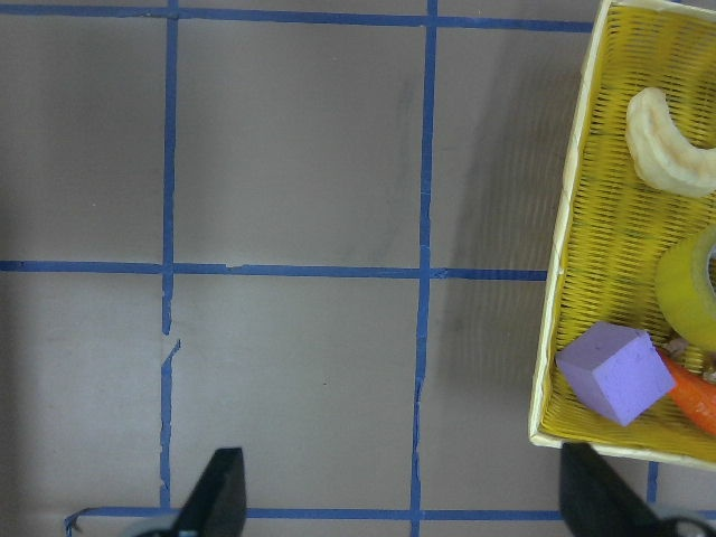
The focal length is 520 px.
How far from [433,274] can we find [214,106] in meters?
0.261

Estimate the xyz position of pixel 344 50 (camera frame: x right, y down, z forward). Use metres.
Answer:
(-0.020, -0.202, 0.486)

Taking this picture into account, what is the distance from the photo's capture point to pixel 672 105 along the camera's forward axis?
0.493 metres

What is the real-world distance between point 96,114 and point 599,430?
1.775ft

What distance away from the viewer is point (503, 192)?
1.633 ft

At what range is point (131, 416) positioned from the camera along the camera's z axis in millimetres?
498

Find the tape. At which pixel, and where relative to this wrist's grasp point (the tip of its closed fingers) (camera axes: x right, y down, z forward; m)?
(416, 481), offset (0.041, 0.154, 0.352)

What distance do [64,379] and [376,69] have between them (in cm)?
42.0

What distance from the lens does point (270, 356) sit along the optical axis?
19.62 inches

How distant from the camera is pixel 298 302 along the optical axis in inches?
19.55

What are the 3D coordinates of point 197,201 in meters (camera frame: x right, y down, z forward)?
(-0.158, -0.060, 0.489)

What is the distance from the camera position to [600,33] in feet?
1.410

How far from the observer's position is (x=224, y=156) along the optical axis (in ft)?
1.600

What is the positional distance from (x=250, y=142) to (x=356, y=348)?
0.724 feet

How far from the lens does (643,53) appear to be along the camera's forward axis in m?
0.479
